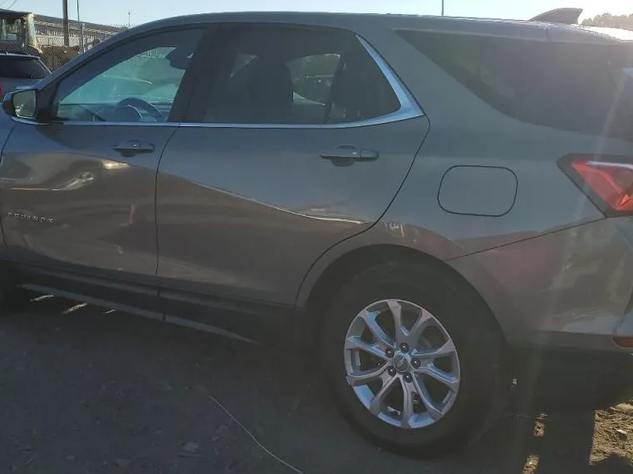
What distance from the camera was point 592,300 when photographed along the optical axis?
9.32ft

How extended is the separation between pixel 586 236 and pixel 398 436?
1128 mm

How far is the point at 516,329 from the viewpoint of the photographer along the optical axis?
298cm

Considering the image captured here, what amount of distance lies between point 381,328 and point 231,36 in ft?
5.24

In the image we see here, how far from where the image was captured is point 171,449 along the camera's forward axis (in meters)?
3.42

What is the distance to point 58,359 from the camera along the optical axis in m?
4.35

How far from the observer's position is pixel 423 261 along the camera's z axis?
125 inches

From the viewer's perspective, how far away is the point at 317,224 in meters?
3.38

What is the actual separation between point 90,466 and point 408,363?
1318 millimetres

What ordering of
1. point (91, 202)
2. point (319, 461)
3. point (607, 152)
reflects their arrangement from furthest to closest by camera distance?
1. point (91, 202)
2. point (319, 461)
3. point (607, 152)

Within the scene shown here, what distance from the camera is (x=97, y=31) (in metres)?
40.6

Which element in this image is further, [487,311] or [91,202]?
[91,202]

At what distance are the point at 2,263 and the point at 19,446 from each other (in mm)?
1505

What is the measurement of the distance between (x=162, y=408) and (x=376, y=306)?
119 centimetres

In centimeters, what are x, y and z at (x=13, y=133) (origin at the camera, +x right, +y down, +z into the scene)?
(-165, -57, 454)

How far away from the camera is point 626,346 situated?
112 inches

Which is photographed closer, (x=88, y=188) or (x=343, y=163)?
(x=343, y=163)

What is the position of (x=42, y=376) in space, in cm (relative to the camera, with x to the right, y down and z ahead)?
(-135, 69, 413)

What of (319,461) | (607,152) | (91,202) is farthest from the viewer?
(91,202)

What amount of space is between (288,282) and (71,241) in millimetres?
1393

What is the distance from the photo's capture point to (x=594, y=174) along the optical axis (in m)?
2.83

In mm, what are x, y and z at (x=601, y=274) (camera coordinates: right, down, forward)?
(989, 130, 2818)

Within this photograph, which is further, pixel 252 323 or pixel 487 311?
pixel 252 323
